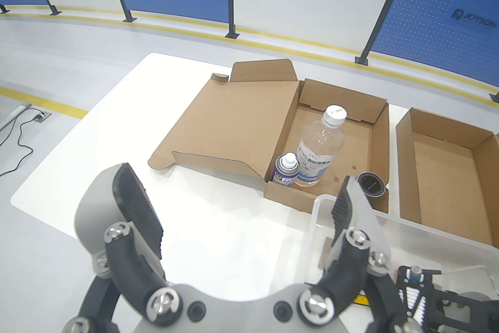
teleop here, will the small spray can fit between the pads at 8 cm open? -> Yes
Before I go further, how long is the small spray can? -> Around 6.0 cm
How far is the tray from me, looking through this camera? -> Around 32.5 cm
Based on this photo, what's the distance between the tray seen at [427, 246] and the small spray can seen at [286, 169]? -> Around 26.9 cm
